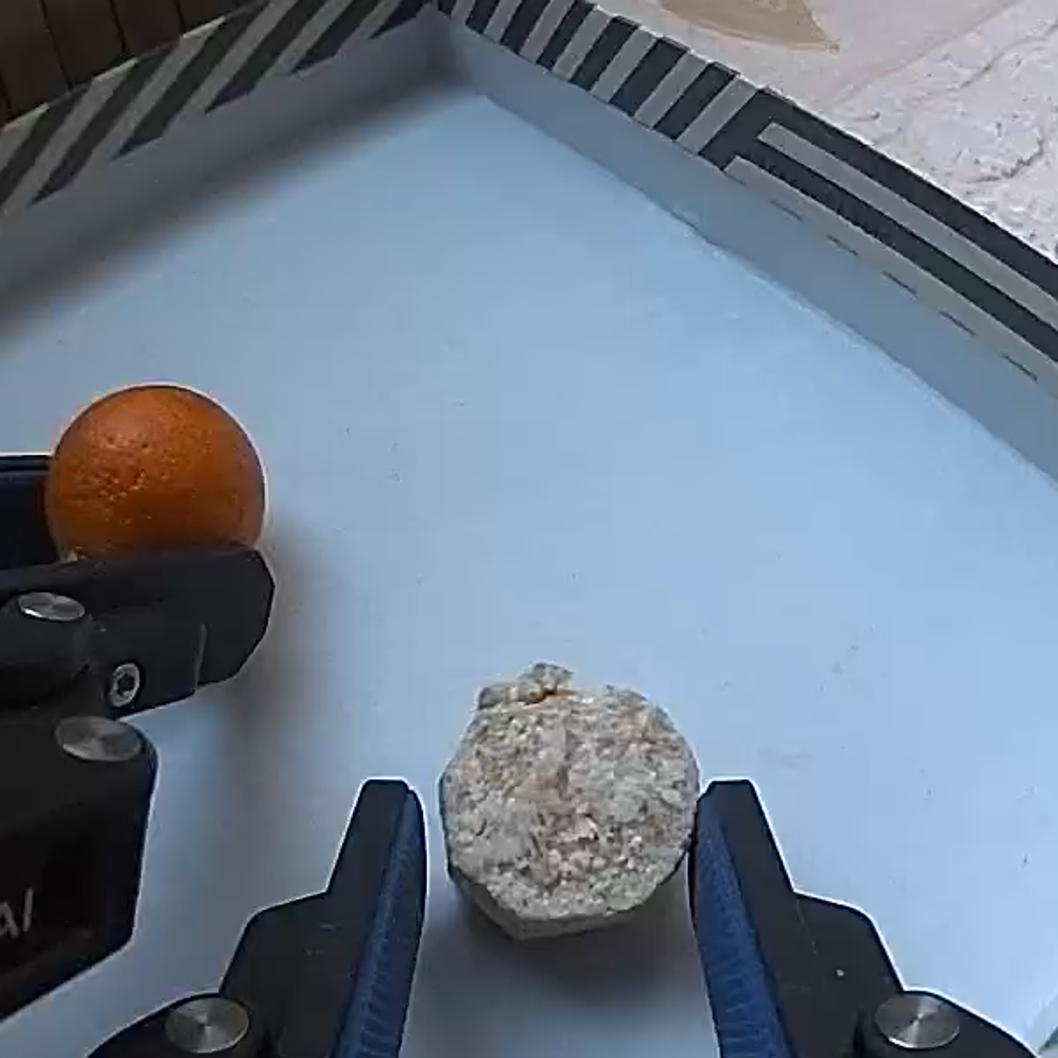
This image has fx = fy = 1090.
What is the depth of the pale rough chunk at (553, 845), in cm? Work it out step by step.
Physical size ≈ 3.0 cm
Edge pixels: (523, 938), (605, 688)
Apparent size = sqrt((605 - 523)^2 + (938 - 688)^2) = 263 px
Distance = focal length * physical size / apparent size = 1090 * 3.0 / 263 = 12.4 cm
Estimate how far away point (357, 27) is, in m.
0.219
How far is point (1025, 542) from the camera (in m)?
0.158
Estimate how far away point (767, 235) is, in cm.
19.0
